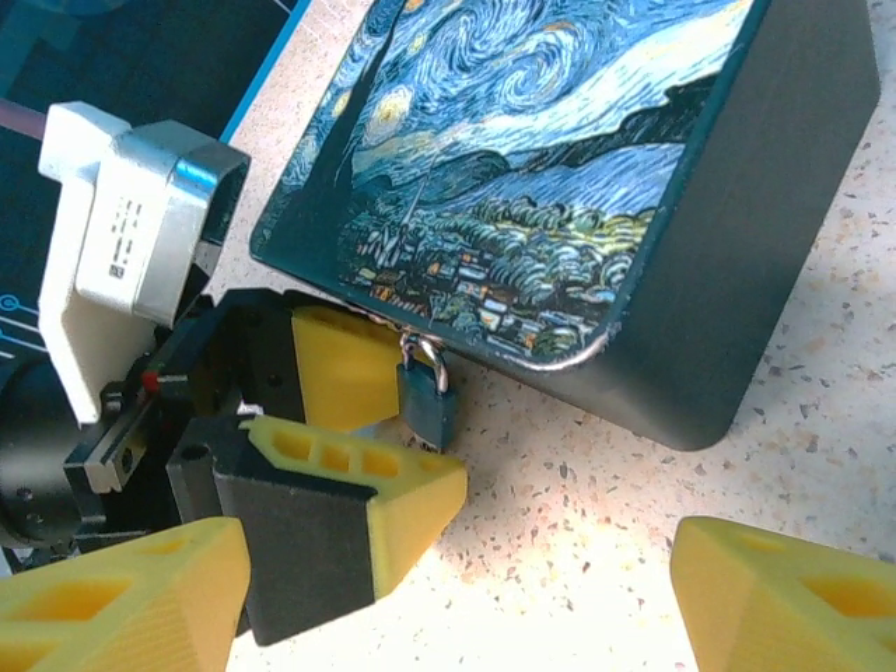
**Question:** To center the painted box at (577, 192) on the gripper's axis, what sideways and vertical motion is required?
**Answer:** 2.4 cm to the right, then 5.0 cm up

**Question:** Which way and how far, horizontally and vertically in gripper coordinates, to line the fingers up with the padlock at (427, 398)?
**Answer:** 1.0 cm to the left, then 3.1 cm down

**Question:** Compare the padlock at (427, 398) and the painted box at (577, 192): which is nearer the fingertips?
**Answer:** painted box

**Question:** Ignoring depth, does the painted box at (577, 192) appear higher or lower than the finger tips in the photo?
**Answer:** higher

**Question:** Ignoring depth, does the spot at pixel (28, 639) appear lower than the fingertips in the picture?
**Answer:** yes

